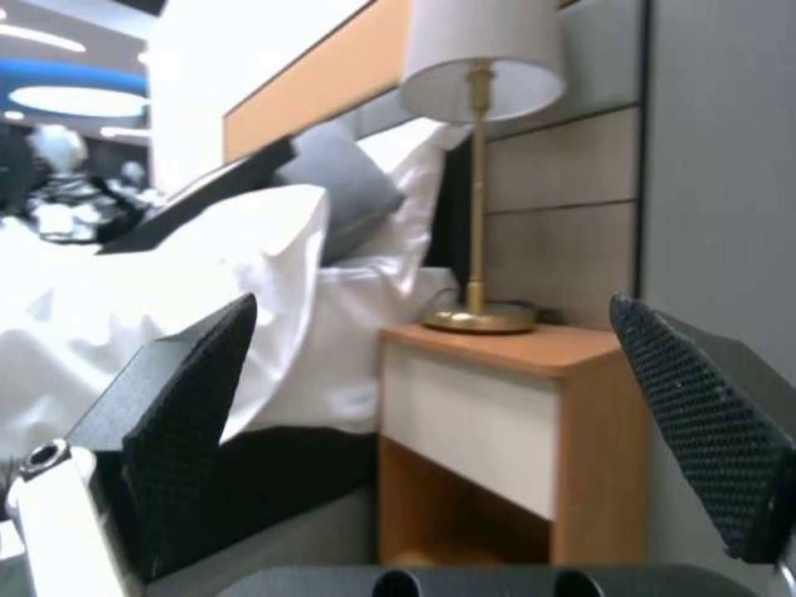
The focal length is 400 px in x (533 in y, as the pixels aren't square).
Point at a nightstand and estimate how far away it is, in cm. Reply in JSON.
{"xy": [512, 440], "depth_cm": 59.7}
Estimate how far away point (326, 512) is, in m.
0.770
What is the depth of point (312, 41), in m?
1.481
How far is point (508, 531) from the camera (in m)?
0.984
